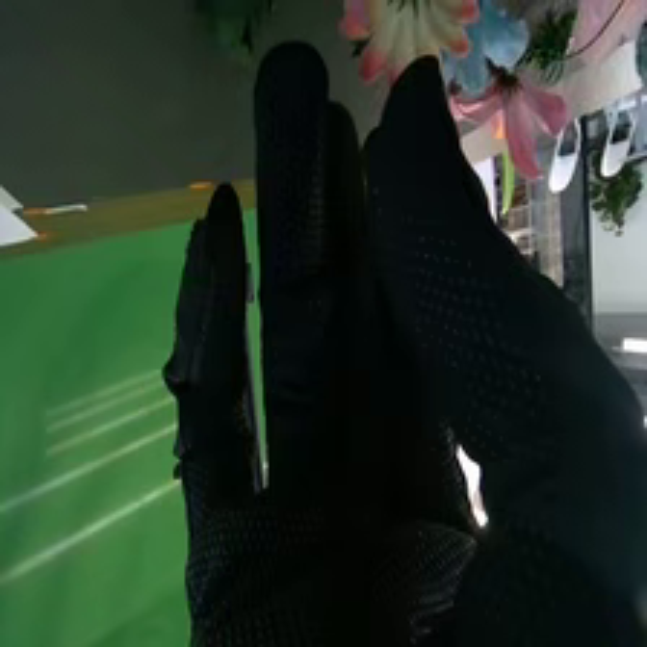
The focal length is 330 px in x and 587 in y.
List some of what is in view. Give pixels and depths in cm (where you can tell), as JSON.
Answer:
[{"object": "pink-and-cream flower", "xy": [408, 33]}, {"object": "blue flower", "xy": [489, 41]}, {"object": "pink flower", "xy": [515, 119], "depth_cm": 19.9}]

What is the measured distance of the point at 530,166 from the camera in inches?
7.90

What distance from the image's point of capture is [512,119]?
0.655 ft

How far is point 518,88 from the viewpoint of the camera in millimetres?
197
